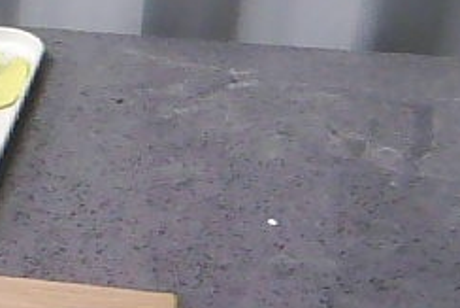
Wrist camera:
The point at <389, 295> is 0 inches above the table.
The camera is 11 inches above the table.
